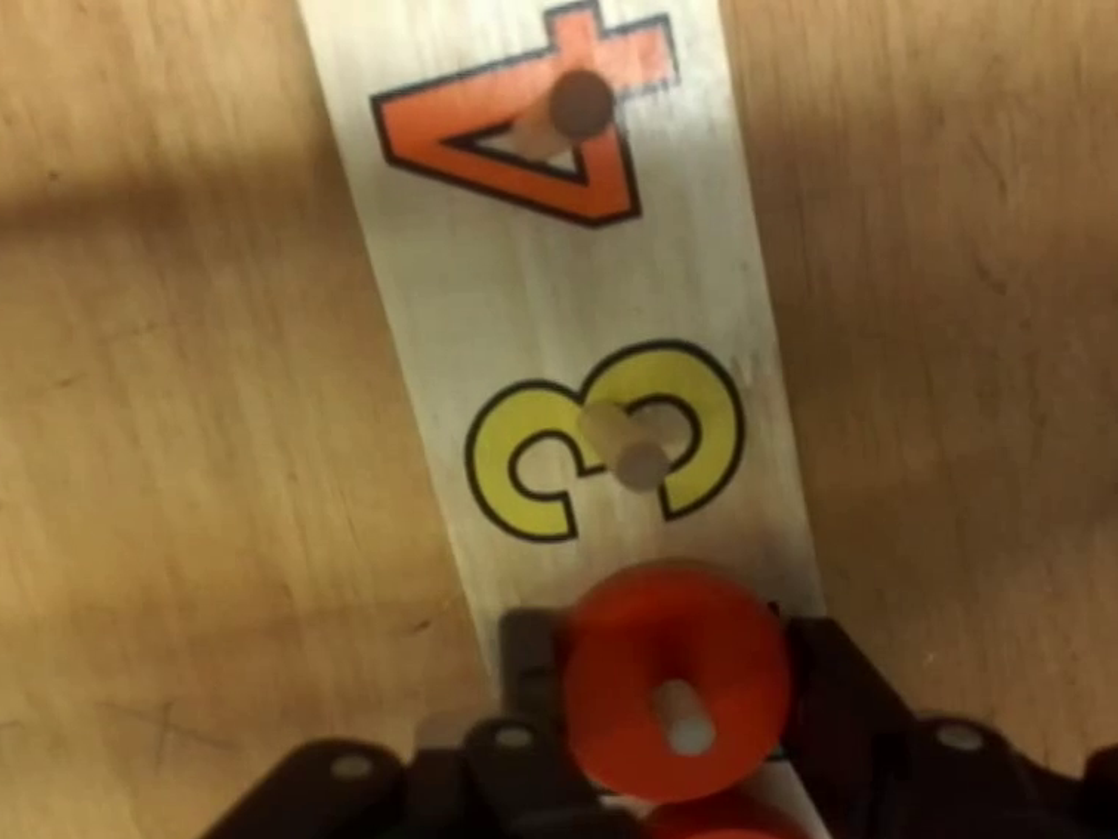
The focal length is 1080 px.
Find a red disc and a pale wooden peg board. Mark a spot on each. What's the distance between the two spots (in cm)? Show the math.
Red disc: pixel (666, 623), depth ≈ 16.2 cm
Pale wooden peg board: pixel (521, 293), depth ≈ 16.3 cm
Gap across the image ≈ 5.4 cm
Depth gap = 16.3 − 16.2 = 0.1 cm
Straight-line distance = √(gap across the image² + depth gap²) = √(5.4² + 0.1²) = 5.4 cm
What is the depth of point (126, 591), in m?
0.18
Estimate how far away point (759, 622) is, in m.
0.16
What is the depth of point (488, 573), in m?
0.18
